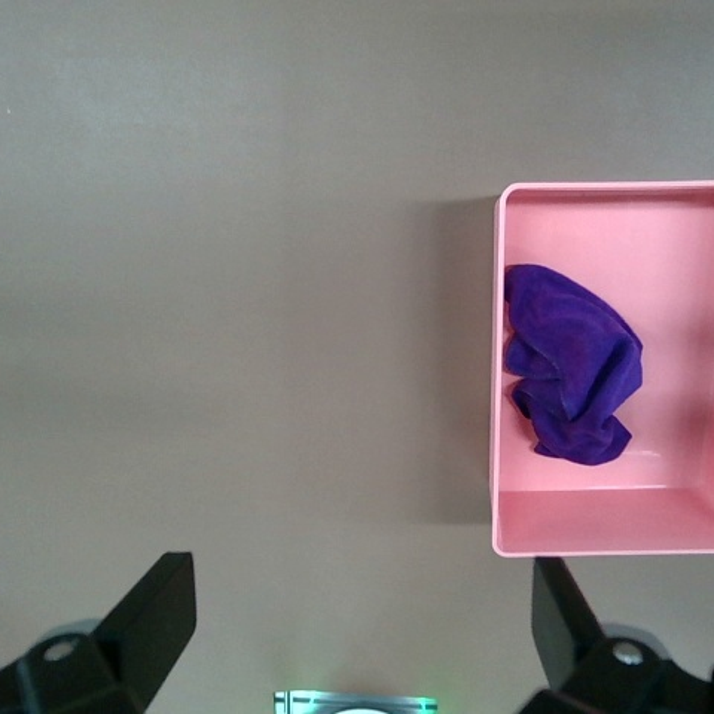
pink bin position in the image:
(628, 536)
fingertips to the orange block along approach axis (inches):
no orange block in view
